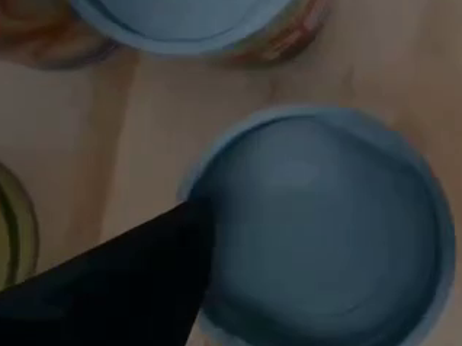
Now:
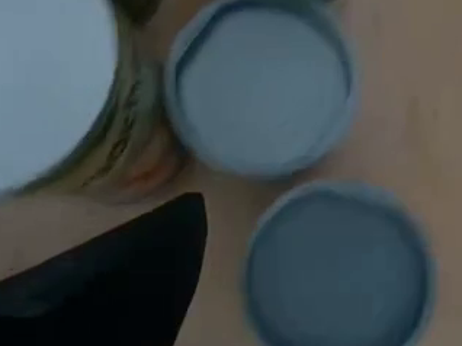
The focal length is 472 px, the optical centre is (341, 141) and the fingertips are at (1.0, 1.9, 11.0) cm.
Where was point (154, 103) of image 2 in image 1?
out of view
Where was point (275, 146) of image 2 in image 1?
[198, 15]
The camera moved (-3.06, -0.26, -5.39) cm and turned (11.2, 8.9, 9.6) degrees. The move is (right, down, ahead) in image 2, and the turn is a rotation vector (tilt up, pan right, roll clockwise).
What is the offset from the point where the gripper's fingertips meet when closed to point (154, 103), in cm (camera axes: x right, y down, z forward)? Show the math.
In image 1: out of view, so can't triangulate
Depth by eye ≈ 14.7 cm
Right of the camera = (x − centre x) × depth / focal length = (154 − 341) × 14.7 / 472 = -5.8 cm
Down from the camera = (y − centre y) × depth / focal length = (103 − 141) × 14.7 / 472 = -1.2 cm
Offset = (right, down, depth) − fingertips = (-5.8, -1.2, 14.7) − (1.0, 1.9, 11.0) = (-6.8, -3.1, 3.7) cm
Between the fingers? no
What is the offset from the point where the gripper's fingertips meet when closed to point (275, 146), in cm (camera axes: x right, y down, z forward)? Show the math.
In image 1: (198, 15)
Lens distortion: small
Without the rotation = (198, 15) rotated by (-11.2, -8.9, -9.6) degrees = (106, 137)
Shift in x = 106 − 275 = -169 px
Pixels from centre = 106 − 341 = -235 px
Depth = (focal length × move right − pixels from centre × move ahead) / shift = (472 × (-3.06) − (-235) × (-5.39)) / (-169) = (-1444.32 − 1266.65) / (-169) = -2710.97 / (-169) = 16.0 cm
Right of the camera = (x − centre x) × depth / focal length = (275 − 341) × 16.0 / 472 = -2.2 cm
Down from the camera = (y − centre y) × depth / focal length = (146 − 141) × 16.0 / 472 = 0.2 cm
Offset = (right, down, depth) − fingertips = (-2.2, 0.2, 16.0) − (1.0, 1.9, 11.0) = (-3.2, -1.7, 5.0) cm
Between the fingers? no
